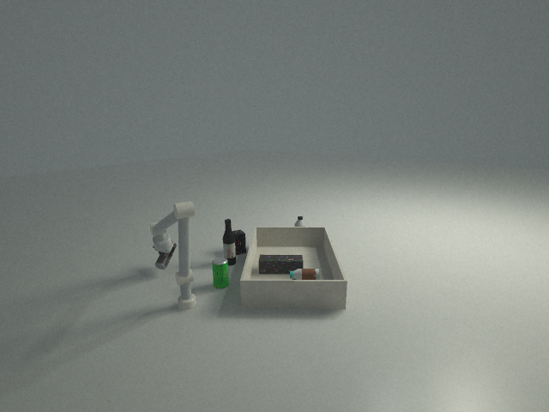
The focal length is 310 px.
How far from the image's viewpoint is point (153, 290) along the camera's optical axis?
4.296 ft

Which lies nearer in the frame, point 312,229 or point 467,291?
point 467,291

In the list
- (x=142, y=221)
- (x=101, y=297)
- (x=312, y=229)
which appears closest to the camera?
(x=101, y=297)

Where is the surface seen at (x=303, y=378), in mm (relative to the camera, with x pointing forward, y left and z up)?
(858, -81, -484)

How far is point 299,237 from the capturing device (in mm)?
1723

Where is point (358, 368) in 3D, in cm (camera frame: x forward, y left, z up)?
(88.9, -24.4, -47.4)

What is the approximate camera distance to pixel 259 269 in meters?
1.43

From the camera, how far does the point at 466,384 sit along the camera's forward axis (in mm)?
833

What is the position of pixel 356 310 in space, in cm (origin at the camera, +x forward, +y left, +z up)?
(116.0, -31.2, -39.6)

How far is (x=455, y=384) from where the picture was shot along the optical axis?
83.1cm

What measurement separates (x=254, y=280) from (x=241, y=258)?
46.4cm

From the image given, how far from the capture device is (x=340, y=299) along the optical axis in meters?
1.16

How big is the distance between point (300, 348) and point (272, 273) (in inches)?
19.16

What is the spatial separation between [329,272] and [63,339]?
106.5 cm

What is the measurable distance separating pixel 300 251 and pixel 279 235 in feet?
0.49

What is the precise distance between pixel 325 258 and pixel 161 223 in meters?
0.84

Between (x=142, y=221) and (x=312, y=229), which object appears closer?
(x=312, y=229)

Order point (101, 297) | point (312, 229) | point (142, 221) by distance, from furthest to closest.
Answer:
point (142, 221)
point (312, 229)
point (101, 297)

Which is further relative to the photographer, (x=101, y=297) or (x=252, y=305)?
(x=101, y=297)

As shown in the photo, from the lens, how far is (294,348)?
38.10 inches

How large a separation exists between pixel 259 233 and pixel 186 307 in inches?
25.71

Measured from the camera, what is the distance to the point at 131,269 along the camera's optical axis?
1502mm

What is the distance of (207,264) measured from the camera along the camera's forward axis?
5.048 ft
